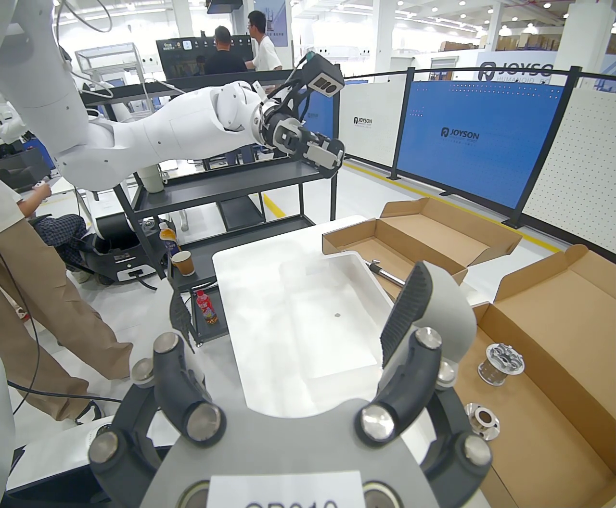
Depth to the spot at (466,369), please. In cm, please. Approximately 40.1 centimetres.
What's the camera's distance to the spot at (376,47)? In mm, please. Approximately 3714 millimetres.
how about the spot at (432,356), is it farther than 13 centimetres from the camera No.
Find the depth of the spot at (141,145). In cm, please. Approximately 42.2 centimetres.
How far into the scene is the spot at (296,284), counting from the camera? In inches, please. Approximately 23.2 inches.
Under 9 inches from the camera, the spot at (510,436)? No.
